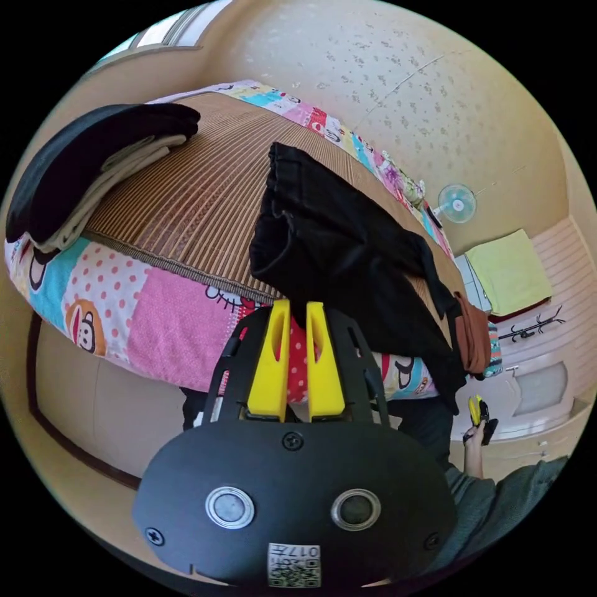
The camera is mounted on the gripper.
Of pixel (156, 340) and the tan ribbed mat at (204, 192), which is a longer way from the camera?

the tan ribbed mat at (204, 192)

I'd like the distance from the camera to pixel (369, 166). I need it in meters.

0.693 meters

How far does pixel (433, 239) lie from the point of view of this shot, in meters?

0.835 meters

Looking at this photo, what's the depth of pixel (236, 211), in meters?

0.219 meters

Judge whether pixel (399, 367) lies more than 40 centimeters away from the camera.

nope

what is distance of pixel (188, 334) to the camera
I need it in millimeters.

148 millimeters

